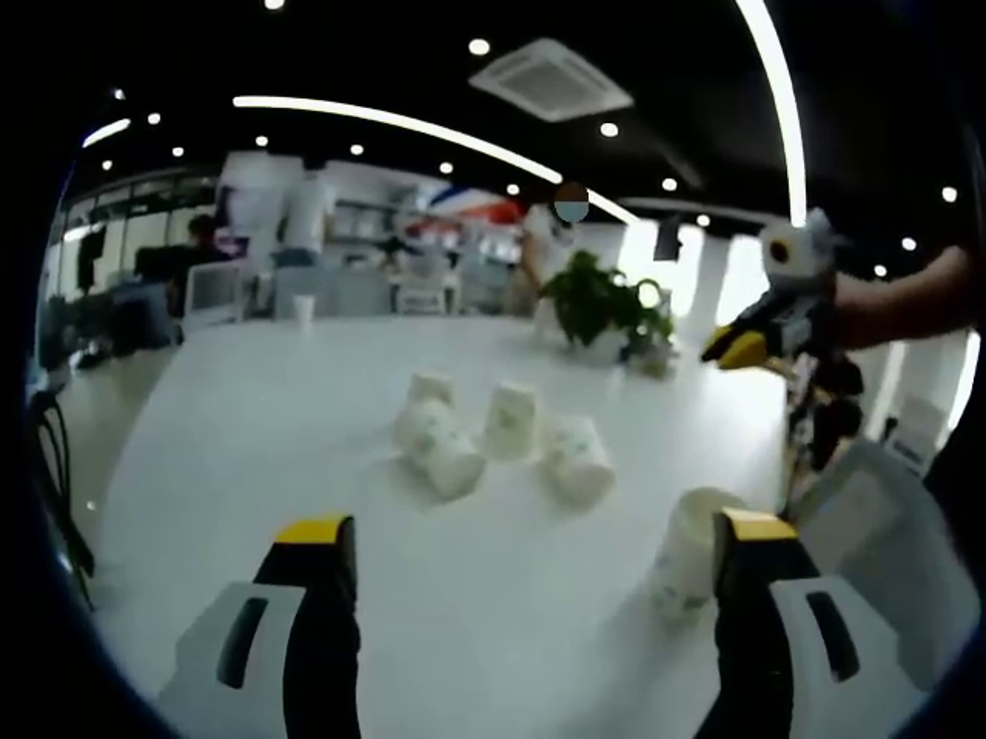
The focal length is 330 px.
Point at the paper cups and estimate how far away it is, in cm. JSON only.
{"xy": [493, 439], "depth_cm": 38.9}
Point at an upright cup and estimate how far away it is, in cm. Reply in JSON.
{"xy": [686, 555], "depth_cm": 16.4}
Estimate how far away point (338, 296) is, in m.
0.968
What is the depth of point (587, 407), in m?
0.600
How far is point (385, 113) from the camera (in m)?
2.318
